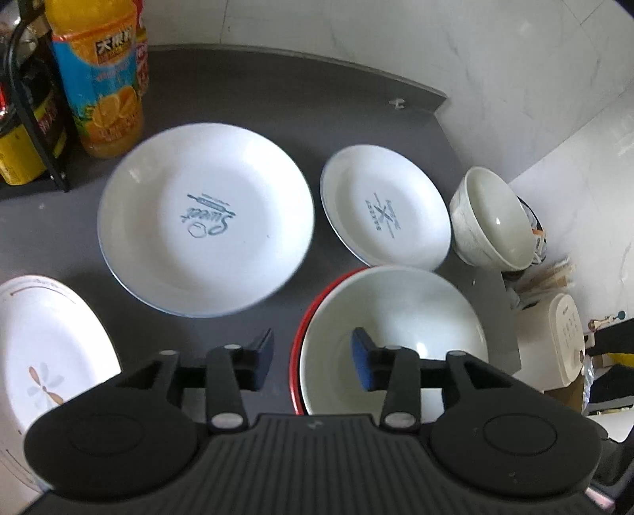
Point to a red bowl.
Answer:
(307,321)

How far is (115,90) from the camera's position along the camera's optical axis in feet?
0.620

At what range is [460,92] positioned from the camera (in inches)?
18.45

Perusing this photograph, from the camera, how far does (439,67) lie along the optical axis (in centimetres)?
40.9

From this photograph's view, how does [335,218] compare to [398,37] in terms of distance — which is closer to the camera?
[335,218]

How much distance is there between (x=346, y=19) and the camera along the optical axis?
1.020ft

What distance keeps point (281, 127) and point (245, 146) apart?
88mm

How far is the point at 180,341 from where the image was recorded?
235 mm

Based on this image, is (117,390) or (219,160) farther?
(219,160)

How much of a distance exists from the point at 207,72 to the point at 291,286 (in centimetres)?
33.3

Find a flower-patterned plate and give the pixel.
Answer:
[43, 357]

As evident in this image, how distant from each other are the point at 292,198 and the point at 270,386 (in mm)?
182

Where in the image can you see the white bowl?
[396, 341]

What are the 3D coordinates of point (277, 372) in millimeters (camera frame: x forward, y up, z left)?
(254, -98, 34)

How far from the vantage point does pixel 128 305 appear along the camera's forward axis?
22.8 cm

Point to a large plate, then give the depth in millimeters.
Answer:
(206,218), 276 millimeters

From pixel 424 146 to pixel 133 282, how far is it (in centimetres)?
46.4

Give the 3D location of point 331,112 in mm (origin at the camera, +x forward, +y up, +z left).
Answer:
(397, 225, -24)

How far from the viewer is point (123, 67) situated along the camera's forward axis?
0.579ft

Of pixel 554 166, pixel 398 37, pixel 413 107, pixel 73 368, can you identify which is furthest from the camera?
pixel 554 166

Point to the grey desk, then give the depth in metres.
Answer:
(246, 103), 0.351 metres

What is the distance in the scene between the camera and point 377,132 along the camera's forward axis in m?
0.414

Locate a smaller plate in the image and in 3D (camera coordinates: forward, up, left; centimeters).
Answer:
(384, 205), at (35.5, 7.3, -8.7)
